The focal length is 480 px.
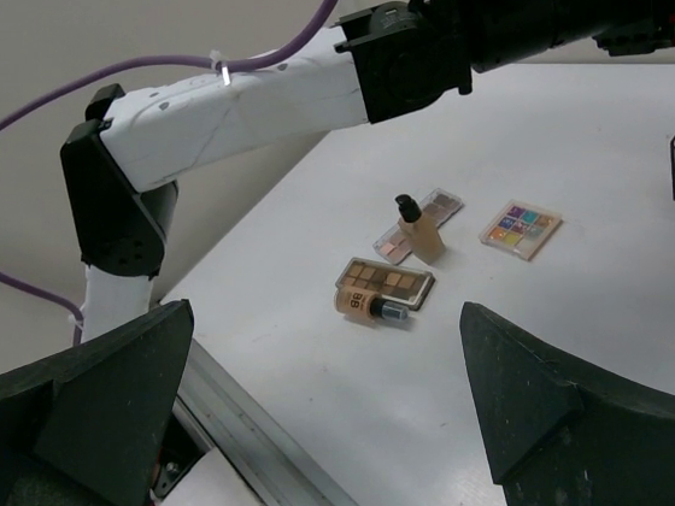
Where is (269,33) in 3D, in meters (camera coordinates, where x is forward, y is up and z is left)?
(0.879, 0.410, 0.127)

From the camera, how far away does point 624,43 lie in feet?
1.063

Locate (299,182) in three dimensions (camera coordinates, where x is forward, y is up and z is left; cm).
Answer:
(88.0, 13.1, 7.1)

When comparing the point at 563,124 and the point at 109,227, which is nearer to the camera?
the point at 109,227

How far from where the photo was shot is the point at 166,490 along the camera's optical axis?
546mm

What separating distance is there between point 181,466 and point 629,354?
49.9 cm

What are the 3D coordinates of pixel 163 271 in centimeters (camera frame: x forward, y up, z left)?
(87.1, -3.4, 32.0)

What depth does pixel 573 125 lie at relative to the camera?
2.125ft

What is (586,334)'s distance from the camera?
1.484 ft

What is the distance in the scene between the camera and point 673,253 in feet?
1.522

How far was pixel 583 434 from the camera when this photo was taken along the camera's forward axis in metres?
0.074

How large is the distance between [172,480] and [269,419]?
0.133 meters

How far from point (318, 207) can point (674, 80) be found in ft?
1.754

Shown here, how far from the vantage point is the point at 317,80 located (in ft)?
0.999

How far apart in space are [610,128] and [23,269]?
87.4 cm

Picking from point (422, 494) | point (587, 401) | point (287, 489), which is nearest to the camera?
point (587, 401)

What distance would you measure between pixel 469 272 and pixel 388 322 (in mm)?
113

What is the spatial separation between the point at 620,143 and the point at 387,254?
32.6cm

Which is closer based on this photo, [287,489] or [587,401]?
[587,401]

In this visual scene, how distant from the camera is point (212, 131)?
315mm

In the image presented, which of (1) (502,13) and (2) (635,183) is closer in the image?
(1) (502,13)

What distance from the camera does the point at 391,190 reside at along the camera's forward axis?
736mm

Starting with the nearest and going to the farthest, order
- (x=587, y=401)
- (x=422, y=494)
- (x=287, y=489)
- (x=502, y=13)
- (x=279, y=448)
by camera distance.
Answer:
(x=587, y=401), (x=502, y=13), (x=422, y=494), (x=287, y=489), (x=279, y=448)
